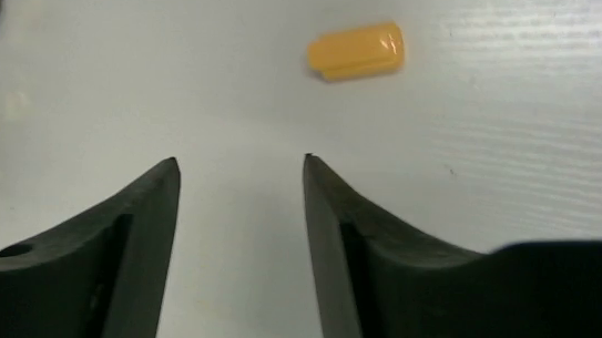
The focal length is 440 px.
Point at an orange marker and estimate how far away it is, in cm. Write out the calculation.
Position in the image: (368, 51)
Edges: (308, 62), (403, 44)
Span in the image = √((403 - 308)² + (62 - 44)²) = 97 px
Actual span ≈ 4.6 cm
Distance = focal length · actual span / span in the image = 440 · 4.6 / 97 = 20.9 cm
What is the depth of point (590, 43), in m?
0.187
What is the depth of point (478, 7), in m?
0.205
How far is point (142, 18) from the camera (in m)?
0.285
